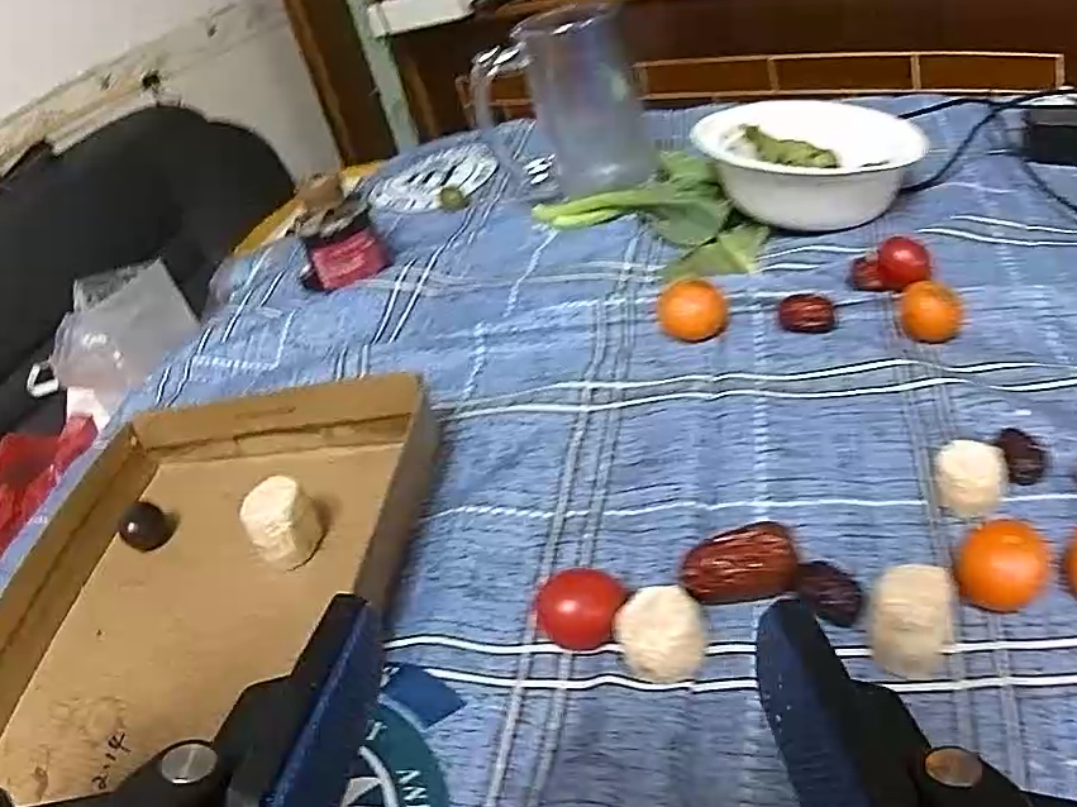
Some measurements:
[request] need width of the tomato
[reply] 0.028 metres
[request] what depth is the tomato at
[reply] 0.257 metres
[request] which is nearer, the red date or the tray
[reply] the red date
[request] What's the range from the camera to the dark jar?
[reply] 0.539 metres
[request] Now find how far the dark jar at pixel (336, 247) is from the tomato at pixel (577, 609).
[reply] 0.378 metres
